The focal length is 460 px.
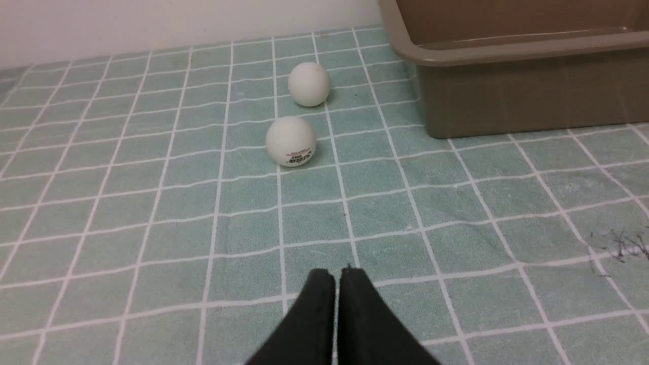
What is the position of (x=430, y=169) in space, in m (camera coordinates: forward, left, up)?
(0.352, -0.080, 0.015)

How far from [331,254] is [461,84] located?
0.16m

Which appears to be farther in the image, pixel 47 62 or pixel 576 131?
pixel 47 62

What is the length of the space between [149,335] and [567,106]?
0.33 m

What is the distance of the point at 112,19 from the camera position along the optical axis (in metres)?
0.51

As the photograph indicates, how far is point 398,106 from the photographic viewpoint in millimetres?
421

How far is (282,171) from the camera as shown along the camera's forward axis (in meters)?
0.36

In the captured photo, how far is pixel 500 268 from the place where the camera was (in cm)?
27.9

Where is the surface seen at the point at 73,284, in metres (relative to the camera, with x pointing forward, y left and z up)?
(0.286, 0.157, -0.060)

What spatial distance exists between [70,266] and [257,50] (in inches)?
12.53

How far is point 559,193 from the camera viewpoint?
32.3cm

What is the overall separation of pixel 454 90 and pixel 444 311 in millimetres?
163

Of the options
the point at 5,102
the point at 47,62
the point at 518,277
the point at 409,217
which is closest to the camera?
the point at 518,277

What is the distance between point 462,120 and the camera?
0.36m

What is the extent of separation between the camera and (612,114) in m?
0.36

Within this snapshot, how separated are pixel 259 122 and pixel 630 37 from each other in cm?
28.6

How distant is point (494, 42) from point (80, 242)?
43.4cm

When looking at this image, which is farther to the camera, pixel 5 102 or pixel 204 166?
pixel 5 102

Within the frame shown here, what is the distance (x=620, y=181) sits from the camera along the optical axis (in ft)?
1.07

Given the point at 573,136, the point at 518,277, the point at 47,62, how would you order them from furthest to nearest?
the point at 47,62
the point at 573,136
the point at 518,277

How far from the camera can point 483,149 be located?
366 mm

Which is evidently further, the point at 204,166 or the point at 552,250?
the point at 204,166

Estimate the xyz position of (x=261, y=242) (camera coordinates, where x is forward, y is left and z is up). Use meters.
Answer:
(0.305, 0.043, -0.036)
